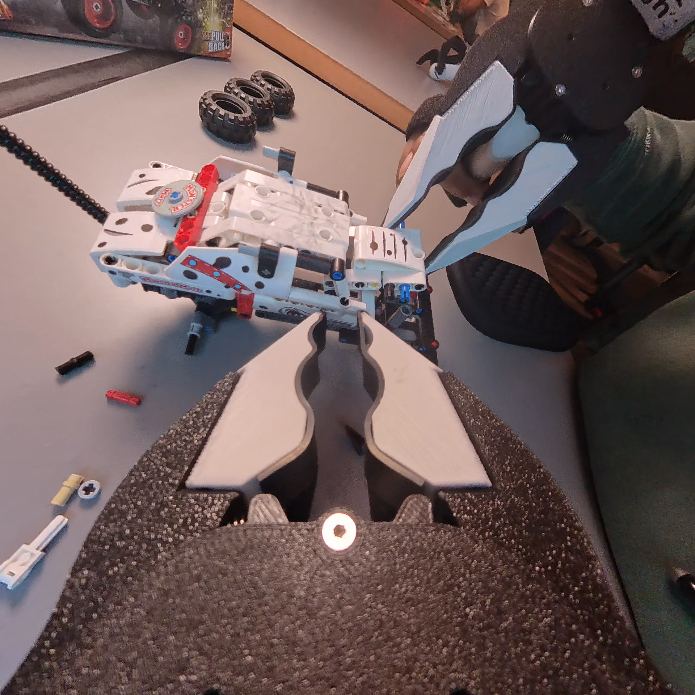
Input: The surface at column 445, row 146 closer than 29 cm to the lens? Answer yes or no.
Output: Yes
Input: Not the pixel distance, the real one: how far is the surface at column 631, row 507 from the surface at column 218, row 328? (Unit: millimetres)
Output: 333 mm
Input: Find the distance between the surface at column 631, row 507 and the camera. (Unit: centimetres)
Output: 22.2 cm
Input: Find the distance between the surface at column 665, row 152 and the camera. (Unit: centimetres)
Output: 23.8 cm
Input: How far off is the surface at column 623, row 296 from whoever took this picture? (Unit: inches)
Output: 55.3 in
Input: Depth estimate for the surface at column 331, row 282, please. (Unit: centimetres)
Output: 14.6 cm
